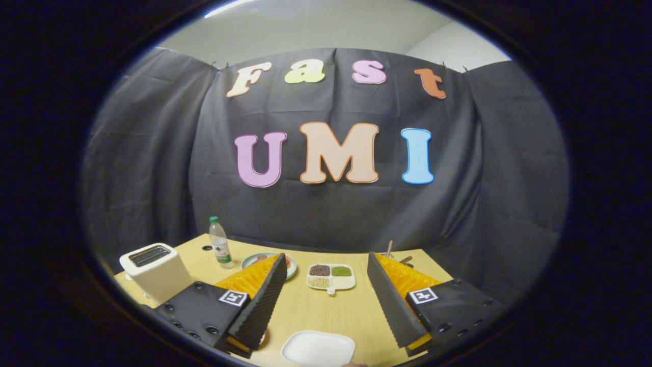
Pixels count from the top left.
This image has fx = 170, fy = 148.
Operator: At what distance from the camera does pixel (282, 105) appear? Reply in plain English.
Robot: Pixel (282, 105) lies at roughly 655 millimeters from the camera.
Operator: Tell me the distance from the viewpoint to pixel (262, 175). Reply in plain English.
Robot: The camera is separated from pixel (262, 175) by 718 millimeters.
Operator: What depth does the camera see pixel (333, 308) at? Reply in plain English.
Robot: The distance from the camera to pixel (333, 308) comes out to 350 millimeters.
Operator: How far is pixel (219, 182) away from pixel (387, 300)? Reply in plain English.
Robot: The straight-line distance between pixel (219, 182) and pixel (387, 300) is 912 millimeters.
Operator: How far away does pixel (309, 243) sit from the point where this was shot? Reply in plain English.
Robot: From the viewpoint of this photo, pixel (309, 243) is 759 millimeters away.
Operator: Which of these is closer to the viewer: pixel (387, 300) or pixel (325, 194)? Reply in plain English.
Robot: In the comparison between pixel (387, 300) and pixel (325, 194), the closer to the camera is pixel (387, 300).
